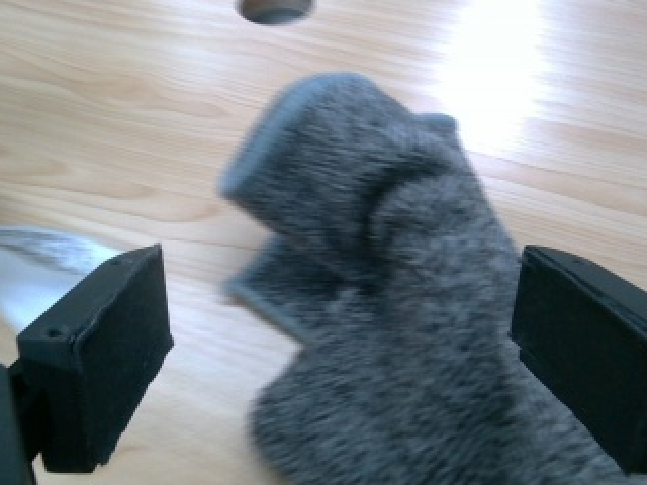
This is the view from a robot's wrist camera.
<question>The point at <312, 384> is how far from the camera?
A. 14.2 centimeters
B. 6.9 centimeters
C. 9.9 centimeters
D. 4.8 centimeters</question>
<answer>A. 14.2 centimeters</answer>
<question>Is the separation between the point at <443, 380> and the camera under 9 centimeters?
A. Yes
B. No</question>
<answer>B. No</answer>
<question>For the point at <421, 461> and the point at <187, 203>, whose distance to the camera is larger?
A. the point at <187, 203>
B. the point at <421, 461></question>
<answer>A. the point at <187, 203></answer>
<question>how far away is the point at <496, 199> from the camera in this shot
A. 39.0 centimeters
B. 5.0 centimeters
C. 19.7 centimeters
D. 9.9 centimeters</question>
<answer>C. 19.7 centimeters</answer>
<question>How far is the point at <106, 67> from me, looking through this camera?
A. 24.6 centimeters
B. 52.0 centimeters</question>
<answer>A. 24.6 centimeters</answer>
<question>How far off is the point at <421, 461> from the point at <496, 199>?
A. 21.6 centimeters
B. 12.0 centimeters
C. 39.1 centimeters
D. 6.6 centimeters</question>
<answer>B. 12.0 centimeters</answer>
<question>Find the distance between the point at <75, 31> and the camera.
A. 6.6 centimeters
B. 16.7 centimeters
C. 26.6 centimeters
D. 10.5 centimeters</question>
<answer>C. 26.6 centimeters</answer>
